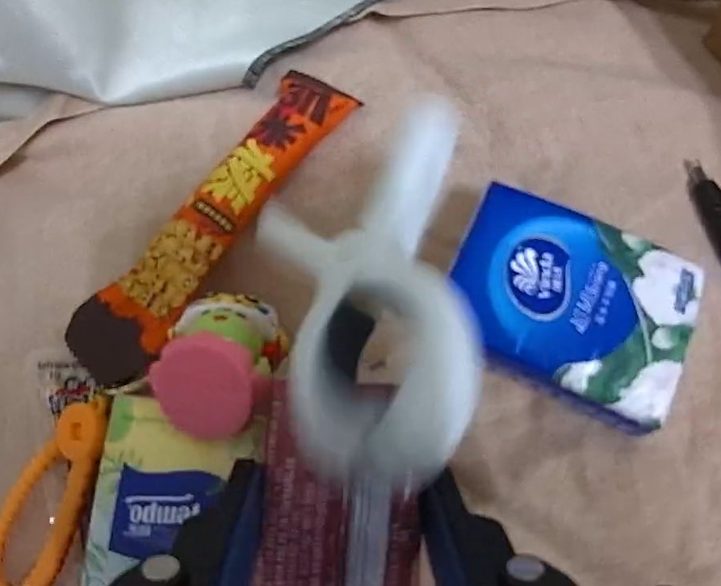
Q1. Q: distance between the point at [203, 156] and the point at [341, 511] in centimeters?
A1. In the real scene, the point at [203, 156] and the point at [341, 511] are separated by 15.7 centimetres, point to point.

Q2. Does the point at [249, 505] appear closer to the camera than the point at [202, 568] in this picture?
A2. No

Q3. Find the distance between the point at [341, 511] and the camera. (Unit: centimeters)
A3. The estimated depth of the point at [341, 511] from the camera is 10.3 centimetres.

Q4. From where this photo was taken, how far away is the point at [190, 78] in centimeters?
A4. Seen from the camera, the point at [190, 78] lies at a depth of 21.9 centimetres.

